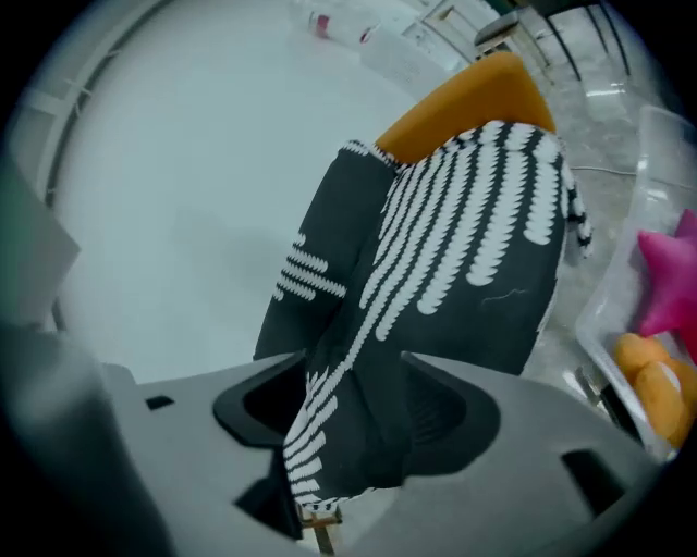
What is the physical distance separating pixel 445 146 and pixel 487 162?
18.7cm

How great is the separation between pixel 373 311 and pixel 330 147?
2.372ft

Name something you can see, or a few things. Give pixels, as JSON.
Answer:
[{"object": "storage bin", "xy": [620, 286]}]

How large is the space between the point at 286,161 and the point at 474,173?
694 millimetres

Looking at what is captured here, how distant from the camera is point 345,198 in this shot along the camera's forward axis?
2.089ft

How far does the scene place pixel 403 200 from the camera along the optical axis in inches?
20.56

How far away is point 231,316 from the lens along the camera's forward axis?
73.3 cm

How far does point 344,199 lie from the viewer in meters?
0.638

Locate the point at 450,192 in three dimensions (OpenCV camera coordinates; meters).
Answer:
(0.246, -0.206, 0.343)

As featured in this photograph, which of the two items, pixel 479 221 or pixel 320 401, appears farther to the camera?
pixel 320 401

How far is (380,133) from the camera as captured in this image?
0.661 m

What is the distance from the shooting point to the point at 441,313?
281 mm

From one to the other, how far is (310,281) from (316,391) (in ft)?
1.521

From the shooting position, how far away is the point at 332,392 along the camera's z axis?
49.3 cm

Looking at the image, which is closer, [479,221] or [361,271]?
[479,221]

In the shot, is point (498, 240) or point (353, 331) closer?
point (498, 240)

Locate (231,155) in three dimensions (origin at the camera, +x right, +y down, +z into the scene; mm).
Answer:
(-515, -526, 527)

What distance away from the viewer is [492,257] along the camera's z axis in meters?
0.226
